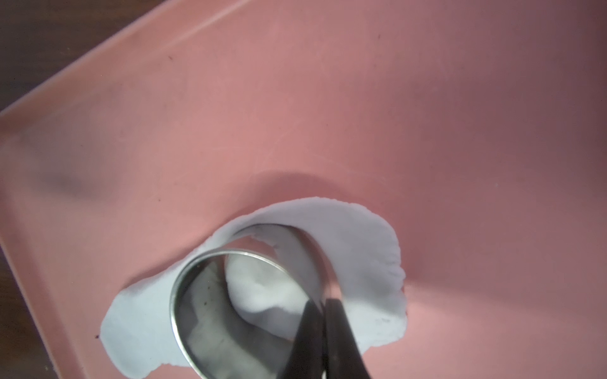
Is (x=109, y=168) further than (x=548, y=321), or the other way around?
(x=109, y=168)

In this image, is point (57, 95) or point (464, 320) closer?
point (464, 320)

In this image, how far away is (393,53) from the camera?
0.097 m

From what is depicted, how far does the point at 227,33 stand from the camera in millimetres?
110

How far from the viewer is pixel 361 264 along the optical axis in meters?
0.112

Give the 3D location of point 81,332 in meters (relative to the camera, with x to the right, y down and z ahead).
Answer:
(-0.176, 0.103, 0.166)

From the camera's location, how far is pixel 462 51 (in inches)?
3.63

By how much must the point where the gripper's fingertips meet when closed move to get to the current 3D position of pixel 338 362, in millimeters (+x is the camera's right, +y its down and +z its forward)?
(8, -4, -33)

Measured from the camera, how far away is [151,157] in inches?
5.09

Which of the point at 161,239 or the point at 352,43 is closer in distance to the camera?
the point at 352,43

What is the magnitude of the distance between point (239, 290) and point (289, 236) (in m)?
0.041

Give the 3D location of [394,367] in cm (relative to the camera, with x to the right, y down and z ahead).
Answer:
(4.9, 9.4, 12.1)

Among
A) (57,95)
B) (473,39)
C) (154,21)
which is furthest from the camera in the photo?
(57,95)

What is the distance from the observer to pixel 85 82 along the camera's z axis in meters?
0.130

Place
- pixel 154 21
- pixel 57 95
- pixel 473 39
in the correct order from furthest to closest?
pixel 57 95 > pixel 154 21 > pixel 473 39

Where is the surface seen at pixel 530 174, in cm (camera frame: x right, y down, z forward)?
(9.7, -0.6, 9.3)

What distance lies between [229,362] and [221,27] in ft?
0.526

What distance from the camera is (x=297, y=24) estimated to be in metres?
0.103

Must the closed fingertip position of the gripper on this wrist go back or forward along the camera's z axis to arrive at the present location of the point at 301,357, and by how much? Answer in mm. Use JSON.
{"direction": "back", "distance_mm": 32}

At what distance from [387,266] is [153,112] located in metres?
0.155

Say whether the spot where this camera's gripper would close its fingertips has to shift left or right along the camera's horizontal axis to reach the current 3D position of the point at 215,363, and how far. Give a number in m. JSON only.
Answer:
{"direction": "left", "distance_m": 0.046}

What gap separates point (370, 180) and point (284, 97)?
0.059m

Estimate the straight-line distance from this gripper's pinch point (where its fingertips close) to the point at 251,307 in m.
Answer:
0.040

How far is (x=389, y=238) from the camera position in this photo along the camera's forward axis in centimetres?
10.9

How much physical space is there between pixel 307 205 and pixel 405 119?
0.200 feet

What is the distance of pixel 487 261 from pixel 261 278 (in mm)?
113

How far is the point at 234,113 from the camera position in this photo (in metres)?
0.115
